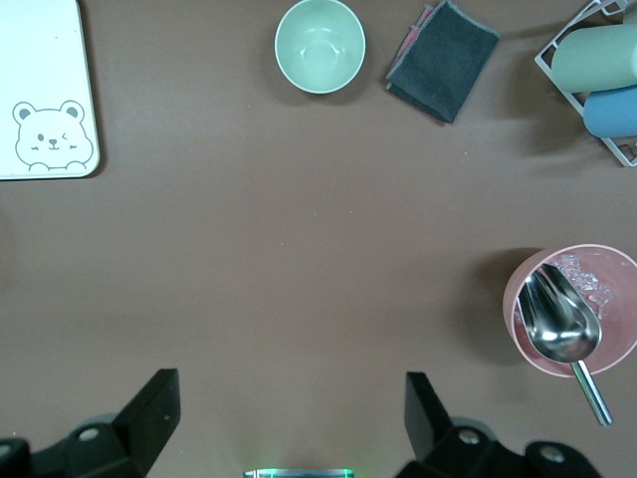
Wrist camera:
The image puts the spot at pixel (595,210) at a depth of 23.7 inches.
The pink bowl at (619,315) has a depth from the camera of 22.4 inches.
The image puts the spot at pixel (86,253) at a depth of 23.9 inches.
The camera sees the spot at pixel (556,207) at a depth of 23.7 inches.
The estimated depth of the spot at pixel (265,290) from the camera is 24.4 inches.
